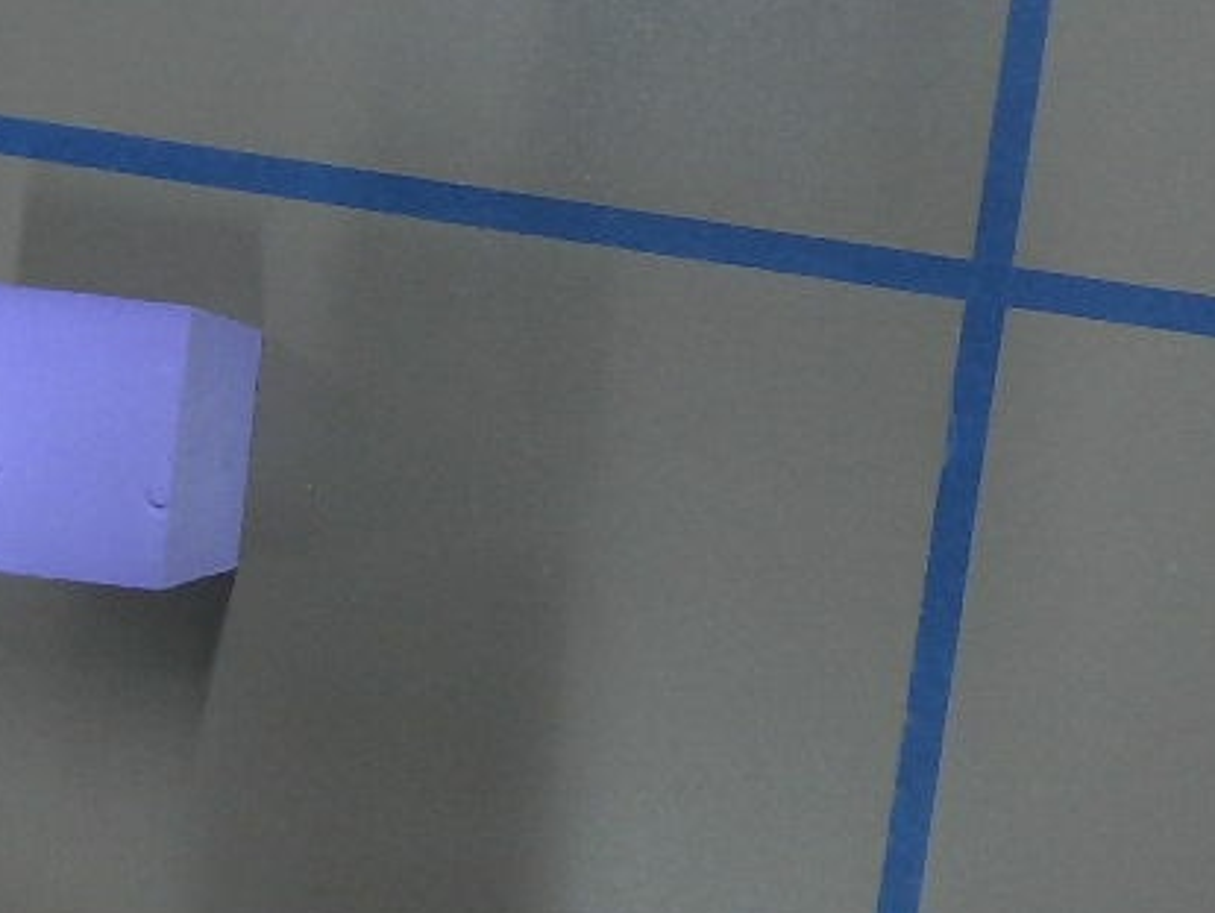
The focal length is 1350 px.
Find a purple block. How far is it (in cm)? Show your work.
Location: (68, 441)
Endpoints: (55, 575), (86, 295)
Apparent size = sqrt((86 - 55)**2 + (575 - 295)**2) = 282 px
Physical size ~ 5.9 cm
Depth = focal length * physical size / apparent size = 1350 * 5.9 / 282 = 28.2 cm
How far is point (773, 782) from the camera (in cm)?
33.4
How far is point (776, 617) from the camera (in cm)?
33.6
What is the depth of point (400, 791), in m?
0.338
